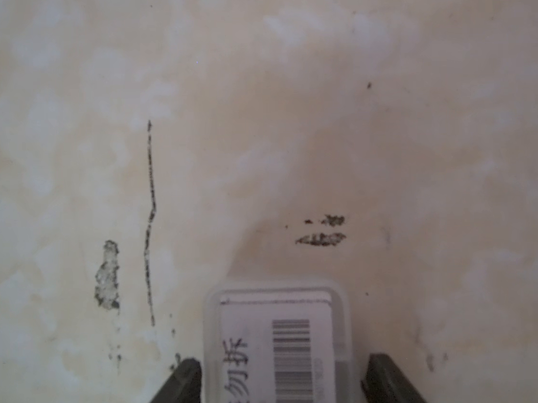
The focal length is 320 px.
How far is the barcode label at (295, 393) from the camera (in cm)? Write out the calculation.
Actual size ~ 3.1 cm
Edges: (223, 397), (335, 392)
Apparent size = sqrt((335 - 223)**2 + (397 - 392)**2) = 112 px
Depth = focal length * actual size / apparent size = 320 * 3.1 / 112 = 8.9 cm
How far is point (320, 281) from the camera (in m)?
0.101
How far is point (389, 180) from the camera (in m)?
0.103
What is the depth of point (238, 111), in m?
0.111
